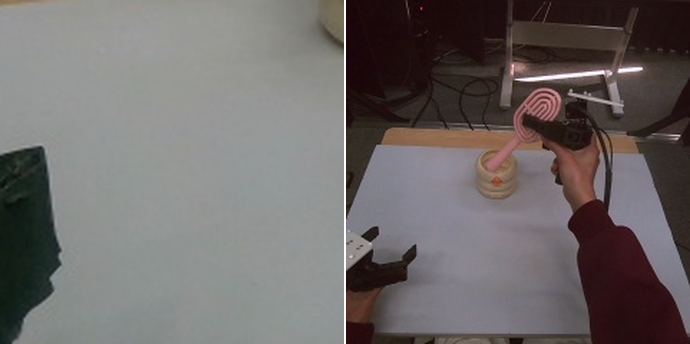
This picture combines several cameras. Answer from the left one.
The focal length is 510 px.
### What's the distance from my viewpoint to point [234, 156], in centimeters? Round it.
approximately 25 centimeters

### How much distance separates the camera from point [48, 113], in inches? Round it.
approximately 11 inches

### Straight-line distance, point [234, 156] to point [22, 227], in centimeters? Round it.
approximately 18 centimeters

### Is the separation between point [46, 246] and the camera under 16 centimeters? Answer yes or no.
yes

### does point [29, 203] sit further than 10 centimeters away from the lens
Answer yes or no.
no

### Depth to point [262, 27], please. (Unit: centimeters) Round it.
approximately 36 centimeters

